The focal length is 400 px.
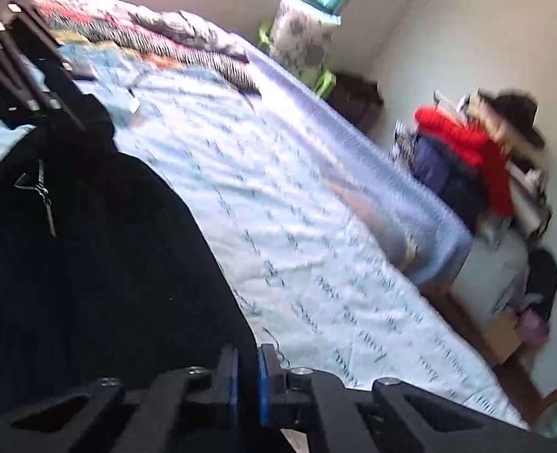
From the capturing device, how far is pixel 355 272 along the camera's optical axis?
18.22 inches

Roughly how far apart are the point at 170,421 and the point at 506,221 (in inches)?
84.96

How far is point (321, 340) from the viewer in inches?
12.91

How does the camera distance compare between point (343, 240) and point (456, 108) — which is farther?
point (456, 108)

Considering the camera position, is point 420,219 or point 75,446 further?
point 420,219

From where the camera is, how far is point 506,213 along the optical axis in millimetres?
1796

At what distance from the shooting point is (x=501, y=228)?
181.9 cm

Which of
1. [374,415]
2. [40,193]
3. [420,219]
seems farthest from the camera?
[420,219]

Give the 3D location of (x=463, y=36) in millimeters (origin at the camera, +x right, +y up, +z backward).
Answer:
(1321, 1373, -2377)

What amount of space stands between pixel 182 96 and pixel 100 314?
0.530 meters

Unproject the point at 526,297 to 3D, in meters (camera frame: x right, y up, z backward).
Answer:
(1.290, -0.331, -1.738)

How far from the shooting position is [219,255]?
1.127 feet

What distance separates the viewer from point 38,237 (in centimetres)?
21.9

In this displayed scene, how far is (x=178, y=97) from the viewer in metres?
0.628

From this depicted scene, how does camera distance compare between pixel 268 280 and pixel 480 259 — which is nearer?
pixel 268 280

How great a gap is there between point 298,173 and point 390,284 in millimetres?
233

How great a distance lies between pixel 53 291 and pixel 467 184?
6.143 ft

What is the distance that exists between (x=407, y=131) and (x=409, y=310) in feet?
5.717

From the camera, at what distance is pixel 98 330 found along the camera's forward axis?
7.37 inches

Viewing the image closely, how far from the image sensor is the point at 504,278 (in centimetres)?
169.0

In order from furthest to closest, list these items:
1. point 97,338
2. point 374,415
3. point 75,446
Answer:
point 97,338
point 374,415
point 75,446

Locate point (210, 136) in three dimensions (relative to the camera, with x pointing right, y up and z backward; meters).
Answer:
(-0.096, 0.129, -0.552)

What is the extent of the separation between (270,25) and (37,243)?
2.643 metres
